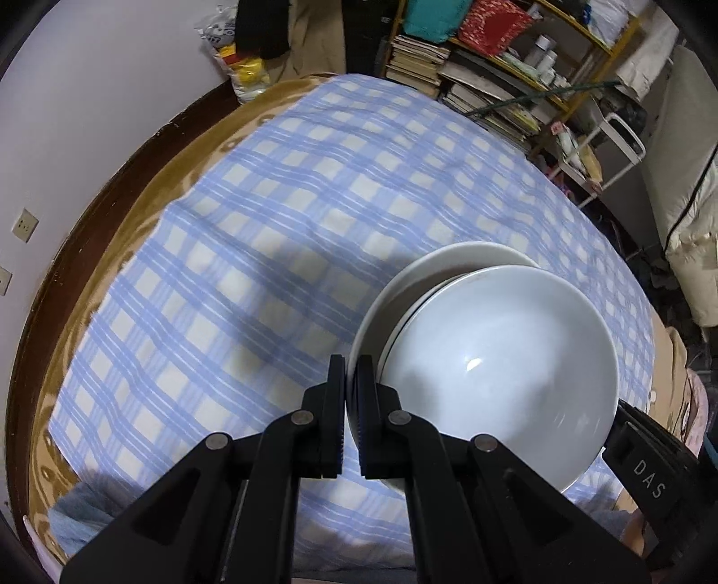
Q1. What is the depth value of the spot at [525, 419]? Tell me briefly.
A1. Looks like 114mm.

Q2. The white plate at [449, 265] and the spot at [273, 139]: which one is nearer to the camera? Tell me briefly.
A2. That would be the white plate at [449, 265].

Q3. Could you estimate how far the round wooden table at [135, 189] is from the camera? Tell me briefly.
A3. The round wooden table at [135, 189] sits about 748mm away.

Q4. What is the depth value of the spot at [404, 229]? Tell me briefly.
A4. Looks like 290mm.

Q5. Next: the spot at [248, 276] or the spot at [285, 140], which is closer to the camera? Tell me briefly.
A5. Closer: the spot at [248, 276]

